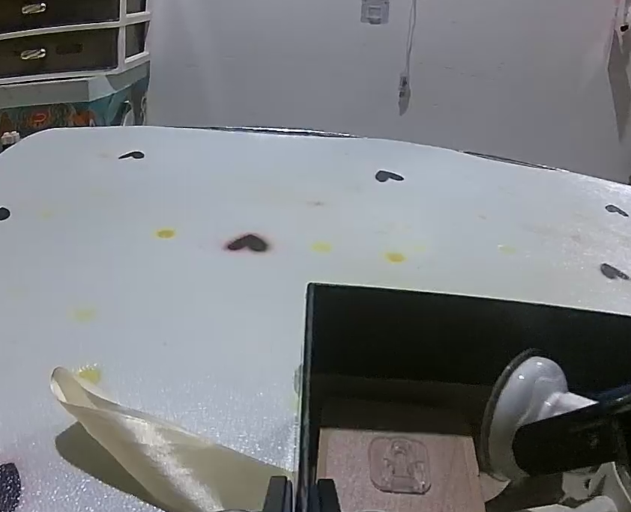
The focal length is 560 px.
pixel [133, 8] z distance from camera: 99.6 centimeters.
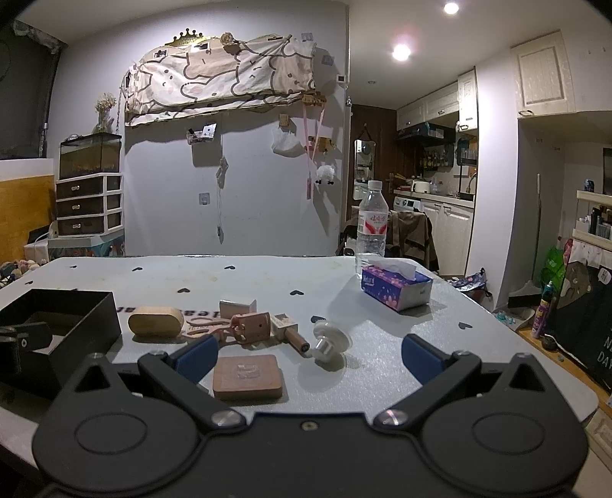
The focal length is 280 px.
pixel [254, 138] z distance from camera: 122.3 centimeters.
